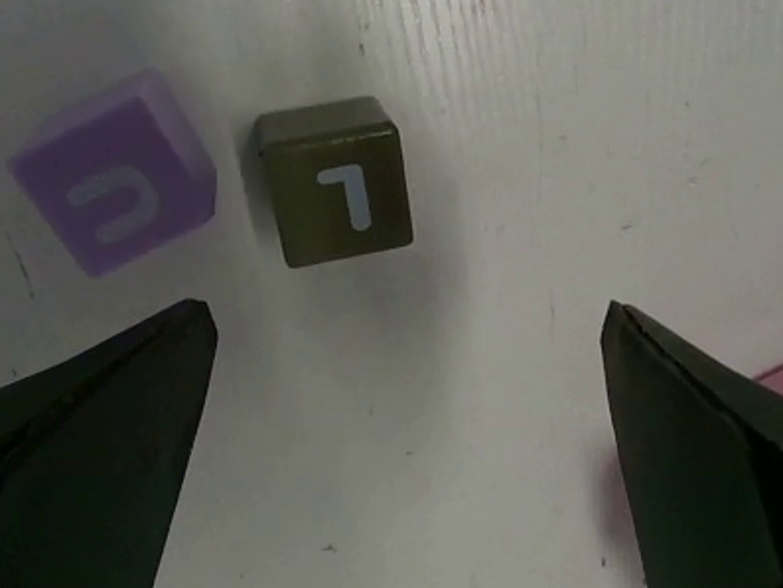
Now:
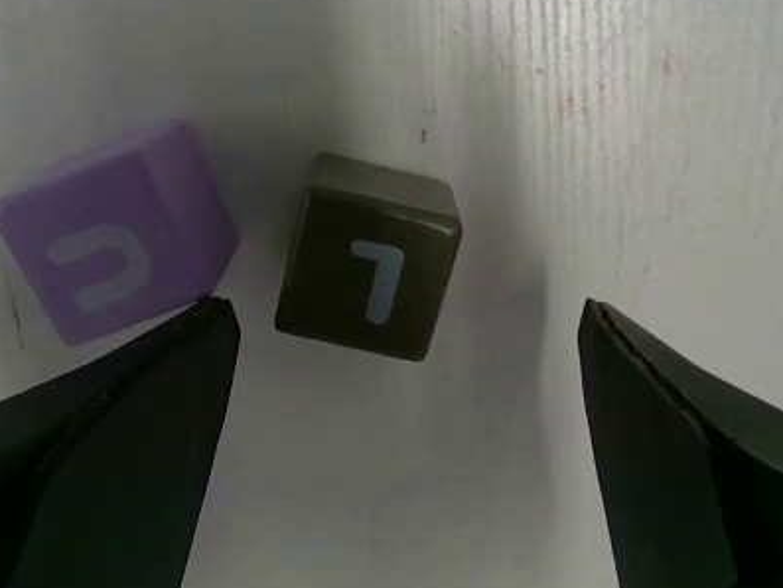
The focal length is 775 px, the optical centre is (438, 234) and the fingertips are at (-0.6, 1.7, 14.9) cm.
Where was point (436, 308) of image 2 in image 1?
[405, 200]
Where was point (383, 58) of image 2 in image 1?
out of view
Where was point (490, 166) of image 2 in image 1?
[422, 67]
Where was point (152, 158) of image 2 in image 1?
[149, 102]
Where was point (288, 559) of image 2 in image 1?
[303, 443]
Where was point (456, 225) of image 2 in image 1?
[393, 127]
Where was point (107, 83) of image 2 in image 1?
[76, 44]
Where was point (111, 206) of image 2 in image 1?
[118, 149]
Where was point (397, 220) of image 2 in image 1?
[345, 143]
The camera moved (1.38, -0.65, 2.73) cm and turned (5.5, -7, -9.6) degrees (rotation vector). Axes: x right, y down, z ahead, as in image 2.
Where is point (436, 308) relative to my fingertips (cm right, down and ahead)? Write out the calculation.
In image 1: (405, 200)
Lens distortion: small
Corrected for the turn = (405, 200) rotated by (-5.5, 7, 9.6) degrees = (499, 277)
Shift in x = 499 - 436 = 63 px
Pixels from centre = 499 - 438 = 61 px
Depth = (focal length * move right - pixels from centre * move ahead) / shift = (775 * 1.38 - 61 * 2.73) / 63 = (1069.5 - 166.53) / 63 = 902.97 / 63 = 14.3 cm
Right of the camera = (x - centre x) * depth / focal length = (436 - 438) * 14.3 / 775 = 0.0 cm
Down from the camera = (y - centre y) * depth / focal length = (308 - 234) * 14.3 / 775 = 1.4 cm
From the fingertips = (right, down, depth) - fingertips = (0.0, 1.4, 14.3) - (-0.6, 1.7, 14.9) = (0.6, -0.3, -0.6) cm
Between the fingers? yes
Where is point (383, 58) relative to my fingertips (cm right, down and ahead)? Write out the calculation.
In image 1: out of view, so can't triangulate
Depth ≈ 15.5 cm
Right of the camera = (x - centre x) * depth / focal length = (383 - 438) * 15.5 / 775 = -1.1 cm
Down from the camera = (y - centre y) * depth / focal length = (58 - 234) * 15.5 / 775 = -3.5 cm
From the fingertips = (right, down, depth) - fingertips = (-1.1, -3.5, 15.5) - (-0.6, 1.7, 14.9) = (-0.5, -5.2, 0.6) cm
Between the fingers? no
